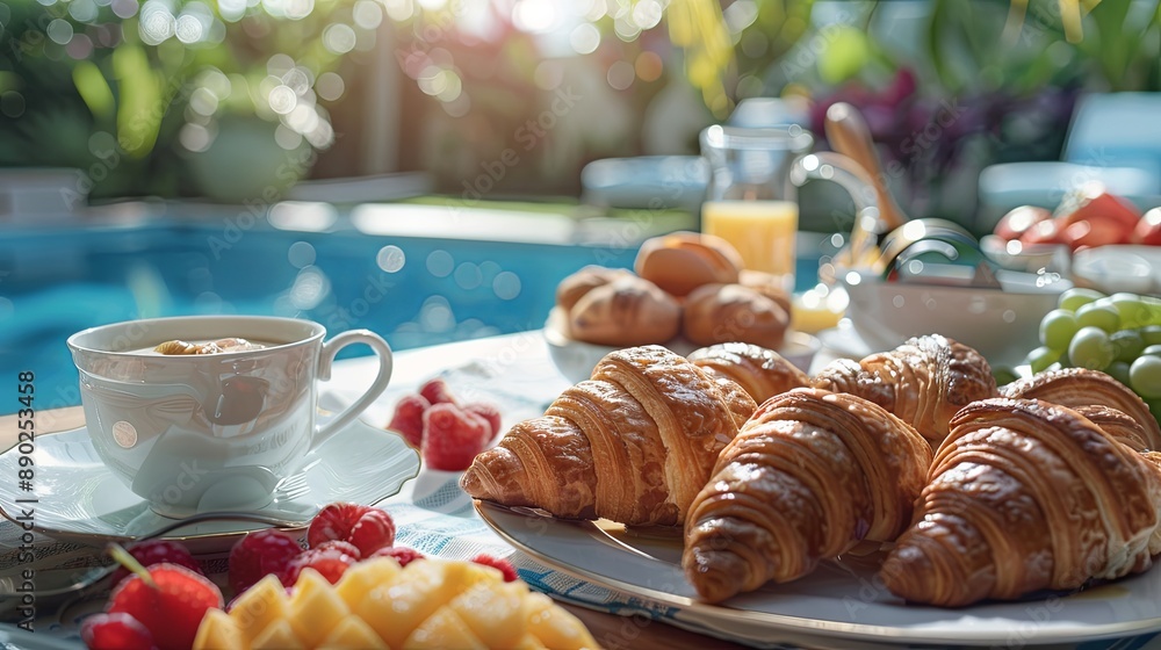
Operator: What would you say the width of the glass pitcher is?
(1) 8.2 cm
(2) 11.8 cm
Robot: 2
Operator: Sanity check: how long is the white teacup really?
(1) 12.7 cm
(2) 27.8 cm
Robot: 1
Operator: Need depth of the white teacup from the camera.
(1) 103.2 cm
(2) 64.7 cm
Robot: 2
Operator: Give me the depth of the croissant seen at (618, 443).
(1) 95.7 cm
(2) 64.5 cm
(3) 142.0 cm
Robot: 2
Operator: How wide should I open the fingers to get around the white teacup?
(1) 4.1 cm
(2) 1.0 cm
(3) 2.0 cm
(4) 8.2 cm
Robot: 4
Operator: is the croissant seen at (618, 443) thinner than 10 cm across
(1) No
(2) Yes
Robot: 2
